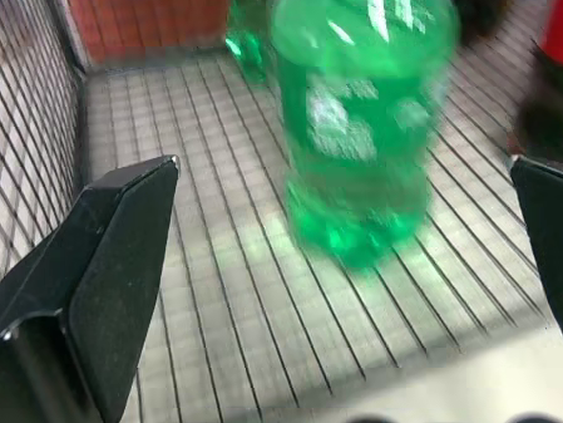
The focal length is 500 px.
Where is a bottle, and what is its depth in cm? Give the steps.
Position in the image: (365, 26)
Endpoints: (277, 56), (450, 56)
Apparent size = 450 - 277 = 173 px
Actual size ≈ 5.3 cm
Depth = focal length · actual size / apparent size = 500 · 5.3 / 173 = 15.3 cm
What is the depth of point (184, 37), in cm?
35.3
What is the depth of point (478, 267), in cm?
20.7
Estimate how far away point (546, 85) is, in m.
0.21
